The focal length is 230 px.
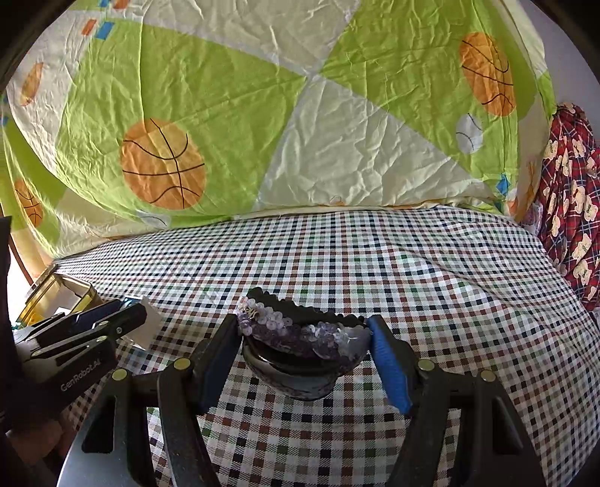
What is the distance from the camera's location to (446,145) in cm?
27.0

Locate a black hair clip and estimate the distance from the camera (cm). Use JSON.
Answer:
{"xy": [300, 337], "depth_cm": 10.3}

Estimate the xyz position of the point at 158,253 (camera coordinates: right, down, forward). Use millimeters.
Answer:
(-229, -8, 317)

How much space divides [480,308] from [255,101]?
0.349 meters

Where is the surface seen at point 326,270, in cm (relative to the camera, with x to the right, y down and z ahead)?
(2.5, 1.3, 24.7)

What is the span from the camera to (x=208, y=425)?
0.120 meters

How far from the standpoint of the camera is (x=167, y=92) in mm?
216

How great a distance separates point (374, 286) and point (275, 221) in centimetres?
19.3

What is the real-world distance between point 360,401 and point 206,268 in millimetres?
229

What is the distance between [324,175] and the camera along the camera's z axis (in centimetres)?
30.8

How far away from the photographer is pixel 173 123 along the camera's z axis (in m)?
0.245

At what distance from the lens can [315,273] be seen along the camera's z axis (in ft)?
0.805

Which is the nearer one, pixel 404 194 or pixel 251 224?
pixel 404 194

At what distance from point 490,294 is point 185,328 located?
306 millimetres

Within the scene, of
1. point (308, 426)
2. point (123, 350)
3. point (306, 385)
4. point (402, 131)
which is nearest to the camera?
point (306, 385)

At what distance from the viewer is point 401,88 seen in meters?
0.229

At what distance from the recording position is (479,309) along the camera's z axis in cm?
17.0
